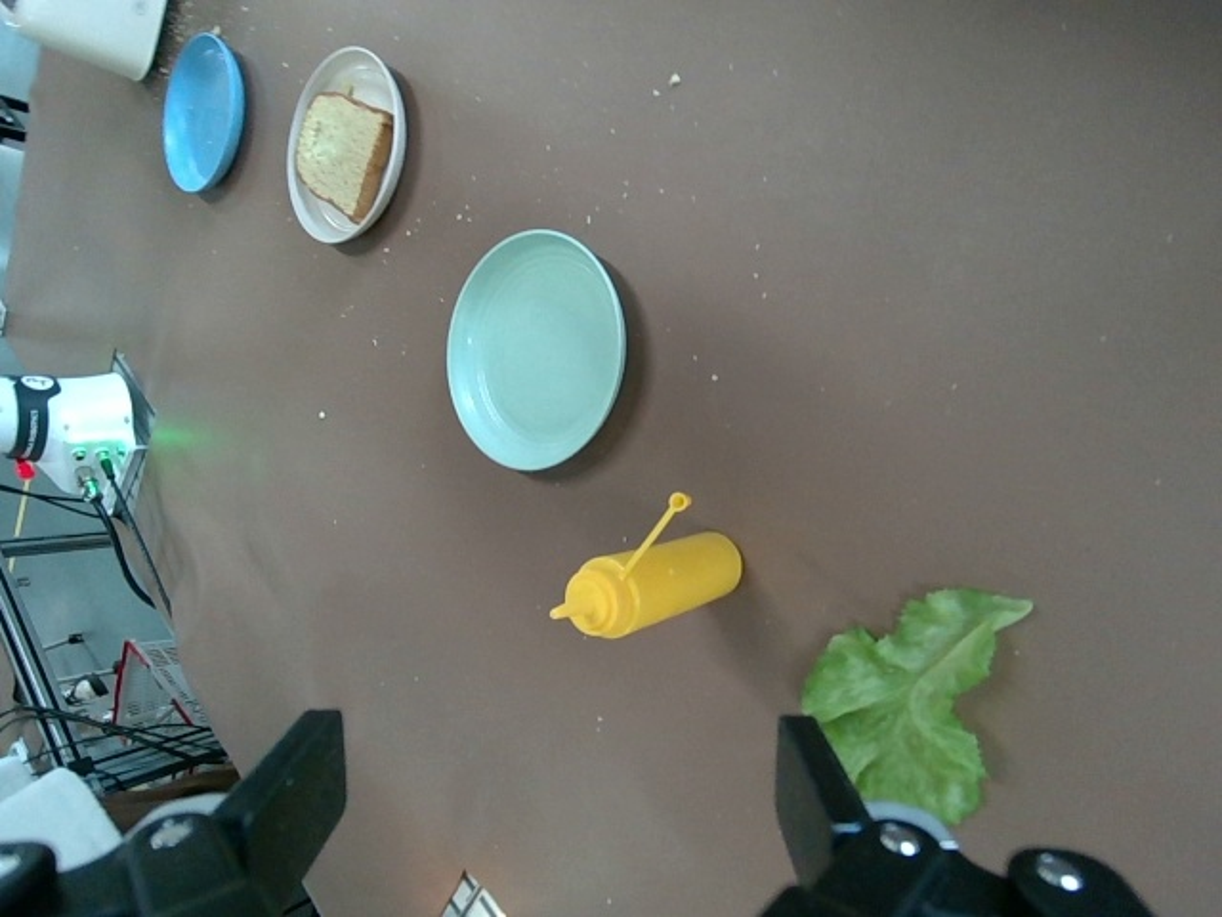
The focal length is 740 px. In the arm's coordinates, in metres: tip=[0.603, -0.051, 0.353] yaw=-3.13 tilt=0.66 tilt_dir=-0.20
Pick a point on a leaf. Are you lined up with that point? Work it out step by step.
Leaf: pixel (881, 696)
Where the gripper would land if it went straight down: (944, 560)
Error right in the picture ≈ -0.036 m
Error up in the picture ≈ -0.086 m
Picture right, in the arm's axes = (cos(yaw), sin(yaw)) = (cos(-3.13), sin(-3.13)) = (-1.000, -0.012)
Picture up, in the arm's axes = (-sin(yaw), cos(yaw)) = (0.012, -1.000)
Move = error right · picture right + error up · picture up = -0.036 · (-1.000, -0.012) + (-0.086) · (0.012, -1.000) = (0.035, 0.086) m
Target = tip + move = (0.603, -0.051) + (0.035, 0.086) = (0.638, 0.035) m
Length of the move = √(0.035² + 0.086²) = 0.093 m
Lined up (within 0.02 m)? 0.093 ≥ 0.02, so no
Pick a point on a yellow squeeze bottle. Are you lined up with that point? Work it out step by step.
Yellow squeeze bottle: pixel (621, 593)
Where the gripper would land if it went straight down: (944, 560)
Error right in the picture ≈ -0.140 m
Error up in the picture ≈ -0.012 m
Picture right, in the arm's axes = (cos(yaw), sin(yaw)) = (cos(-3.13), sin(-3.13)) = (-1.000, -0.012)
Picture up, in the arm's axes = (-sin(yaw), cos(yaw)) = (0.012, -1.000)
Move = error right · picture right + error up · picture up = -0.140 · (-1.000, -0.012) + (-0.012) · (0.012, -1.000) = (0.140, 0.014) m
Target = tip + move = (0.603, -0.051) + (0.140, 0.014) = (0.743, -0.037) m
Length of the move = √(0.140² + 0.014²) = 0.141 m
Lined up (within 0.02 m)? 0.141 ≥ 0.02, so no
